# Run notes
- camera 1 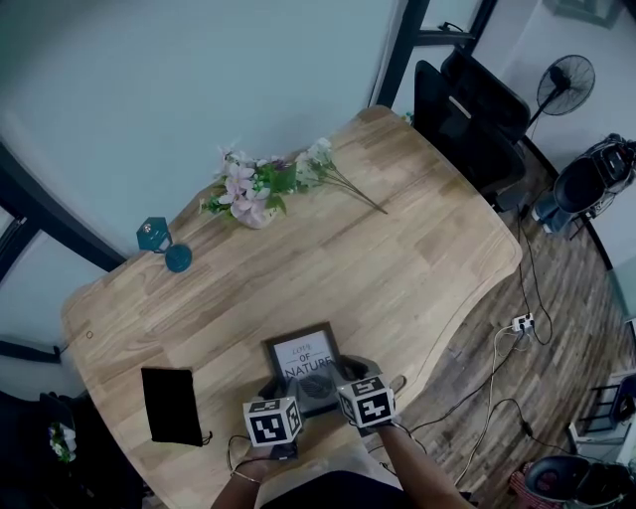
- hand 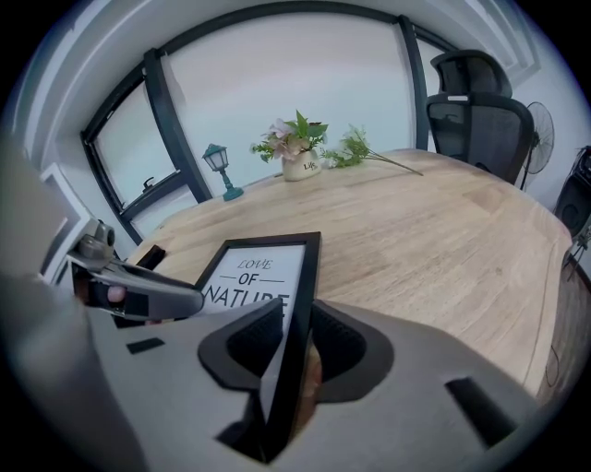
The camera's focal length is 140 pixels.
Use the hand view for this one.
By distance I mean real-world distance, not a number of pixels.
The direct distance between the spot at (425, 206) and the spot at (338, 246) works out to 17.3 centimeters.
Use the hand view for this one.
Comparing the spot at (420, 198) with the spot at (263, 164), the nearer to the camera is the spot at (420, 198).
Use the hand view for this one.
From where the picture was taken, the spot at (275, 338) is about 9.4 centimeters away.
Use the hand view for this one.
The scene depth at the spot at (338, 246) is 16.7 centimeters.
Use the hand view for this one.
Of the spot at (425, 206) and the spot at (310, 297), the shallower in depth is the spot at (310, 297).
